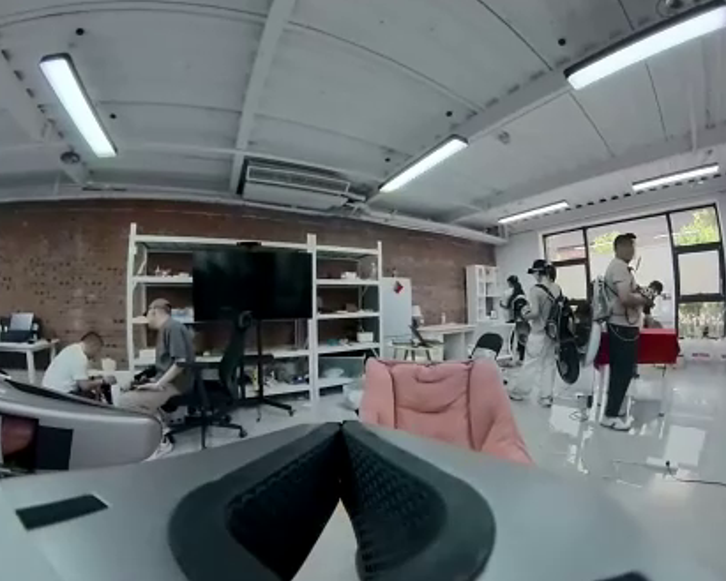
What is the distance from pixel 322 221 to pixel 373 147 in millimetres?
1391

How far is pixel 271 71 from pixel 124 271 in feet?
8.777

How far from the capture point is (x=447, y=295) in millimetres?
4859

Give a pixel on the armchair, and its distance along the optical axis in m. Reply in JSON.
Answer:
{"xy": [438, 399], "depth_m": 1.127}

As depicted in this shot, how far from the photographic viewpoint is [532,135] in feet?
7.631

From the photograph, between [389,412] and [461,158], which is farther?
[461,158]

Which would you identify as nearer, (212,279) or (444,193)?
(212,279)

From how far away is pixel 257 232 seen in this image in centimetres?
328.0

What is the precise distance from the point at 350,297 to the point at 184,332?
8.004 feet

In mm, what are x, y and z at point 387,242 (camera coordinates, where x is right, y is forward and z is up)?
(405, 4296, 774)

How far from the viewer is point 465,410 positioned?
1.086 metres

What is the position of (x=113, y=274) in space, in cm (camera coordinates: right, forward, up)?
(-287.6, 236.6, 18.8)

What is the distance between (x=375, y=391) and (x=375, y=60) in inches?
82.43

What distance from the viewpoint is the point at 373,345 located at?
338.5cm

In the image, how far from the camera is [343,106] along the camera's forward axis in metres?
2.028

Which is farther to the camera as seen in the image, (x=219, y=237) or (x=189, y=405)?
(x=219, y=237)

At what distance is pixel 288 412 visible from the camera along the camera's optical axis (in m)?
2.447

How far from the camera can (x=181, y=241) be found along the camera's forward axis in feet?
7.566
